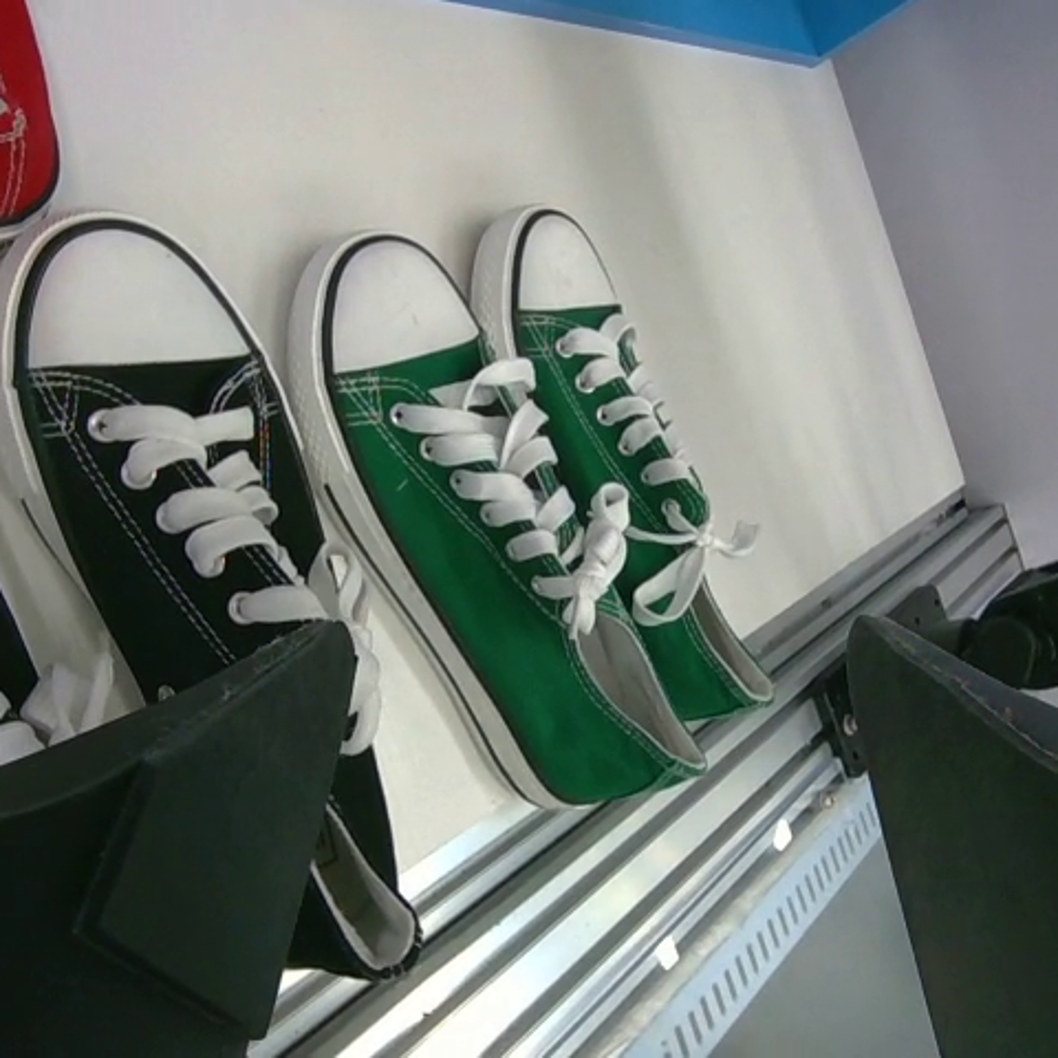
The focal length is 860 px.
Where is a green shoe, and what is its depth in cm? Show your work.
Location: (543, 292)
Endpoints: (509, 213), (759, 704)
Size in pixels = √((759 − 509)² + (704 − 213)²) = 551 px
Physical size ≈ 25.2 cm
Distance = focal length × physical size / size in pixels = 860 × 25.2 / 551 = 39.3 cm
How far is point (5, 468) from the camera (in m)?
0.255
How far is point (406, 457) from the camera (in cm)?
32.8
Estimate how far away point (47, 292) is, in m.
0.249
